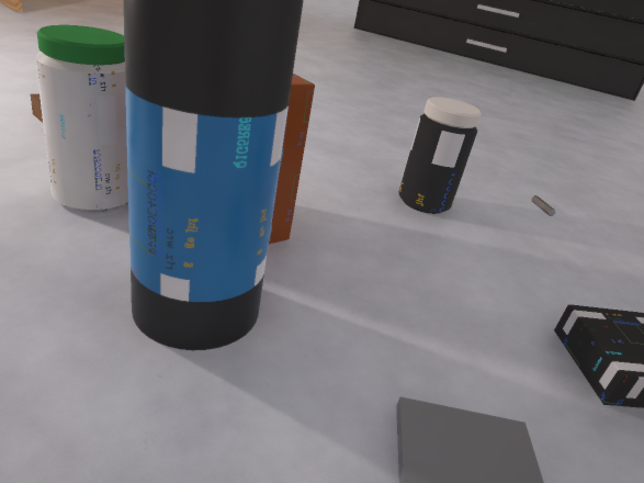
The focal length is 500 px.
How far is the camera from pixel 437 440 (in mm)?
283

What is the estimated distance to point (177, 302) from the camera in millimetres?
300

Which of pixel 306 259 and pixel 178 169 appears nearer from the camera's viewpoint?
pixel 178 169

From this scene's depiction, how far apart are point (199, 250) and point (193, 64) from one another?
10.1 centimetres

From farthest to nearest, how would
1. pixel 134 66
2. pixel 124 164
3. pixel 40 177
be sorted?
pixel 40 177, pixel 124 164, pixel 134 66

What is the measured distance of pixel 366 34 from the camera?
1.643 m

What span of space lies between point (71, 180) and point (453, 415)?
346 mm

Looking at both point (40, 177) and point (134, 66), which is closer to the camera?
point (134, 66)

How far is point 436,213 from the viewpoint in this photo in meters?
0.559

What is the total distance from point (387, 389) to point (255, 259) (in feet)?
0.392

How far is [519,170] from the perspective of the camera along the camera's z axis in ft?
2.426

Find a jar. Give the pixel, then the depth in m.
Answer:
(83, 115), 0.387 m

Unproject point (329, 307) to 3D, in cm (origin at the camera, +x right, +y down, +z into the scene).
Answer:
(0.6, 5.1, 38.2)

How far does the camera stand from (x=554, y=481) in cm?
28.4

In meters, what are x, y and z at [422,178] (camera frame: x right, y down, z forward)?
(0.108, -0.067, 0.535)

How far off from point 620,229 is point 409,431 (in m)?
0.474

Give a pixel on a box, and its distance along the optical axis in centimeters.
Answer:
(621, 354), 35.0 centimeters

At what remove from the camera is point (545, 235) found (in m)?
0.563

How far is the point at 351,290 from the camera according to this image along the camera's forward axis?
407 mm
